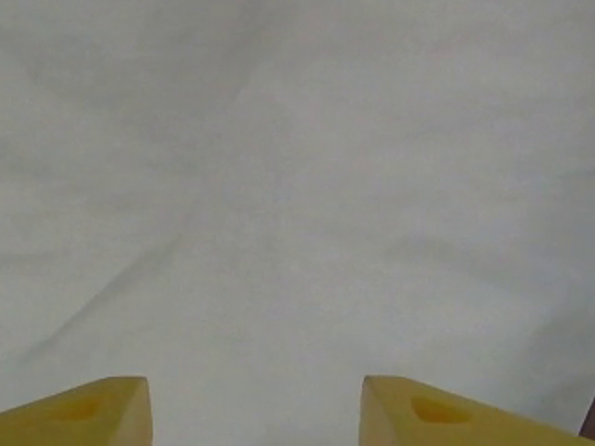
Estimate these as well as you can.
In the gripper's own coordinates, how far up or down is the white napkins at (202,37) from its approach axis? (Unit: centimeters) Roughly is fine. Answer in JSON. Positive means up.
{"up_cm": 3}
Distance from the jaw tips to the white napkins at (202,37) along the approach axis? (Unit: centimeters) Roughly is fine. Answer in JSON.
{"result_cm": 6}
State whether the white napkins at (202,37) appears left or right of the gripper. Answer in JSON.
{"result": "left"}
